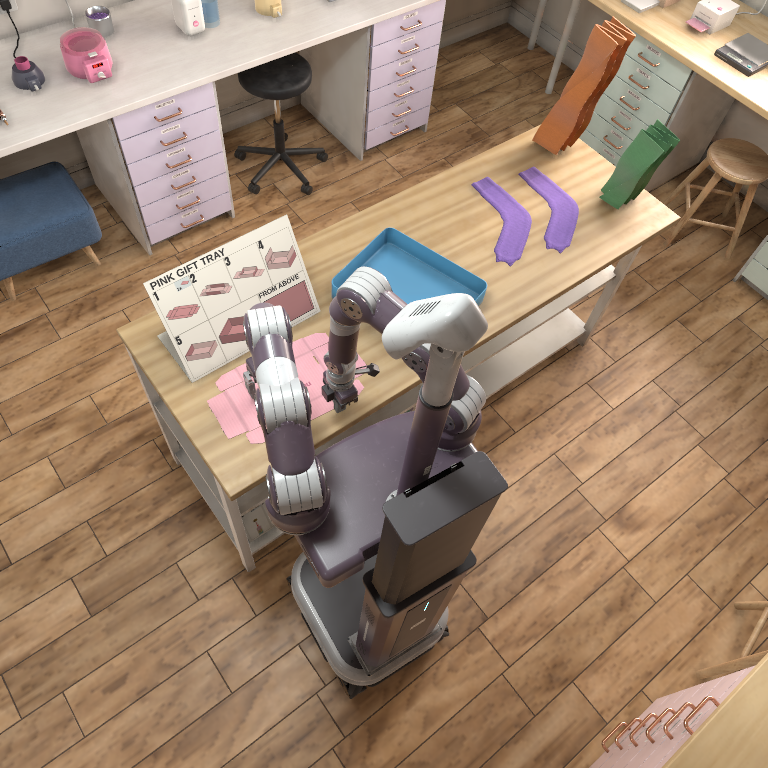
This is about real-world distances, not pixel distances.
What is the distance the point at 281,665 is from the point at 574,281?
1556 mm

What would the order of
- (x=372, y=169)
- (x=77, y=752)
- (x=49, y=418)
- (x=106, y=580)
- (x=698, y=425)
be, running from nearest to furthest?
1. (x=77, y=752)
2. (x=106, y=580)
3. (x=49, y=418)
4. (x=698, y=425)
5. (x=372, y=169)

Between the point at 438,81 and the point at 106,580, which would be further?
the point at 438,81

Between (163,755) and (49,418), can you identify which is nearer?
(163,755)

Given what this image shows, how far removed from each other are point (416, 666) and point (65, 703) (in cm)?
111.3

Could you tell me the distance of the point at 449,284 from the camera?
2.071 meters

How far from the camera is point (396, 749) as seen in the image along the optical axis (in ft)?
6.969

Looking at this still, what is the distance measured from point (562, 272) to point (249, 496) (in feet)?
3.905

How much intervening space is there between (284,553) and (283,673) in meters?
0.400

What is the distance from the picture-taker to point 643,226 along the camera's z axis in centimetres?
227.5

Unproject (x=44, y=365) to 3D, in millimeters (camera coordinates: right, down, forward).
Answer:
(-1381, -75, 2766)

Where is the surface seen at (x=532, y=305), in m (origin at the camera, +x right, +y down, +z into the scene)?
(0.449, -0.237, 2.057)

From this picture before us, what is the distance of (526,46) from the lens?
13.904 feet

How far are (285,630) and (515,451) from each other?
1109 millimetres

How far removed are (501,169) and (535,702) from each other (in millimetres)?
1800

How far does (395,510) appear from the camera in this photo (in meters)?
1.156

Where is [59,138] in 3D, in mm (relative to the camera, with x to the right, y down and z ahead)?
(-1461, -1106, 3061)

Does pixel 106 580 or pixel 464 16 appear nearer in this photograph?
pixel 106 580

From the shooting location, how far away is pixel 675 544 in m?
2.555

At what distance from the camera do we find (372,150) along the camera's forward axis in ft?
11.854

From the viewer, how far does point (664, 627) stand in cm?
238.7

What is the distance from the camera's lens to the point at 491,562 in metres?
2.465

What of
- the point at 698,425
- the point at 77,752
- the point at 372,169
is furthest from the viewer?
the point at 372,169
